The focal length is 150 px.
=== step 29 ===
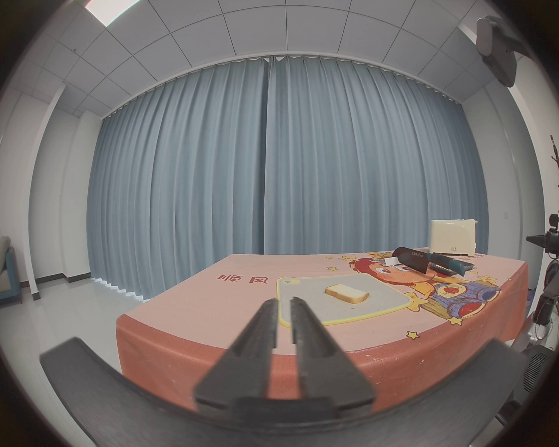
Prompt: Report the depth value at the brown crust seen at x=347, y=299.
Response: 0.256 metres

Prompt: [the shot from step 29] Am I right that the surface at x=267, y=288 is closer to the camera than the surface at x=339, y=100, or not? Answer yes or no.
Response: yes

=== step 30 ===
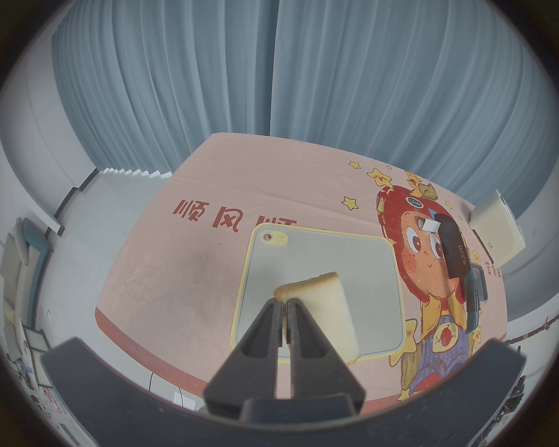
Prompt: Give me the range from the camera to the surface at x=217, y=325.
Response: 0.170 metres

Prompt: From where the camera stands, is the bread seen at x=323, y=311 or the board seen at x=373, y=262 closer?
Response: the bread

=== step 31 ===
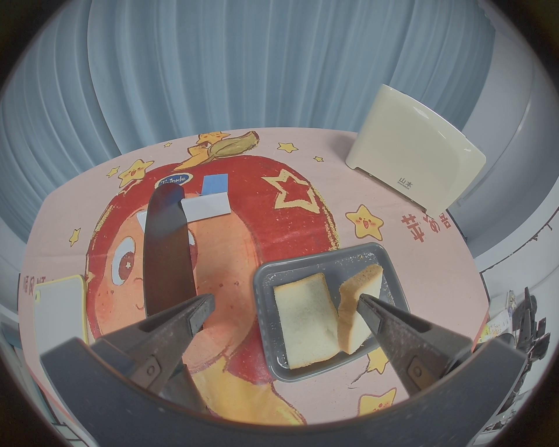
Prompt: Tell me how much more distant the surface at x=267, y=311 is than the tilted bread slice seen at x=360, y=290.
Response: 0.029 metres

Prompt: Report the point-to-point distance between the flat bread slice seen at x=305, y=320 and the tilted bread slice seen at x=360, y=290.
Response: 0.057 metres

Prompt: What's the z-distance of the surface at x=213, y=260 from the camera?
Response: 0.151 metres

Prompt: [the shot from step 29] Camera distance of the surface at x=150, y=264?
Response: 1.289 metres

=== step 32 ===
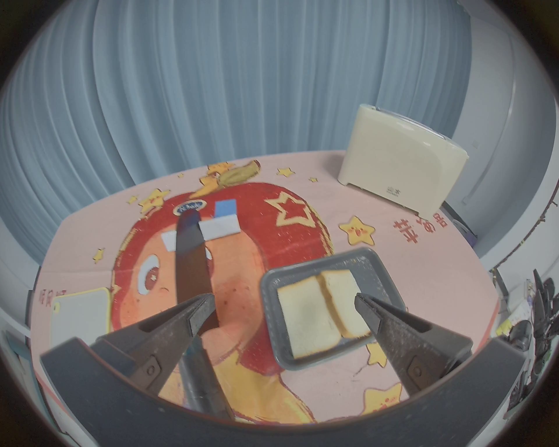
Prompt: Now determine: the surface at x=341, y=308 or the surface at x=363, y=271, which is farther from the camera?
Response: the surface at x=363, y=271

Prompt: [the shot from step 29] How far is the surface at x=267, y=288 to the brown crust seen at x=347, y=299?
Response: 0.179 metres

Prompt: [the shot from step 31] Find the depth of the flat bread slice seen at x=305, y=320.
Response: 0.117 metres

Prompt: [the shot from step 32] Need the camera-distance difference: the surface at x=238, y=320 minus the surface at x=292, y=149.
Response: -0.775 metres

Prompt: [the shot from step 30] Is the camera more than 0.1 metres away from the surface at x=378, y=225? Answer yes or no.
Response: yes

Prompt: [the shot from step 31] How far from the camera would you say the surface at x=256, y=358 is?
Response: 0.105 metres

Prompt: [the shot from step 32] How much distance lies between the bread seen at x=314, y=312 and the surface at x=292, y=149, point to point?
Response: 0.965 metres

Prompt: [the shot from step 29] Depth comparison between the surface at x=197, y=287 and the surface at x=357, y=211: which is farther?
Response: the surface at x=357, y=211

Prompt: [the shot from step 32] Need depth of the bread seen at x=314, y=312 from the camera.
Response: 0.141 metres

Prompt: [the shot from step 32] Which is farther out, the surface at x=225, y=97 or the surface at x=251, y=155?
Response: the surface at x=251, y=155

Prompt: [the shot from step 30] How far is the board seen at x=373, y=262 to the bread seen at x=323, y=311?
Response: 0.195 metres

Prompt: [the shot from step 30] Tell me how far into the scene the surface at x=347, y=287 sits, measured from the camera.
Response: 0.205 metres

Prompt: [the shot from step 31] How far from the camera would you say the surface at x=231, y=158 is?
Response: 0.250 metres

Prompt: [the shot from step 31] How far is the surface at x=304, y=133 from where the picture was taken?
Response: 0.334 metres

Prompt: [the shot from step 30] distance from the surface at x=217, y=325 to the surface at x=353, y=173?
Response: 0.431 metres

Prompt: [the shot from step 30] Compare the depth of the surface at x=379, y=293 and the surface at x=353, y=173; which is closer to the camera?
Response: the surface at x=379, y=293

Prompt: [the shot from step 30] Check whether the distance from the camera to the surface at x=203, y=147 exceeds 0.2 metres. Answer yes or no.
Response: yes

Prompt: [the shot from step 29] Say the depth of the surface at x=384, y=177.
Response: 1.162 metres

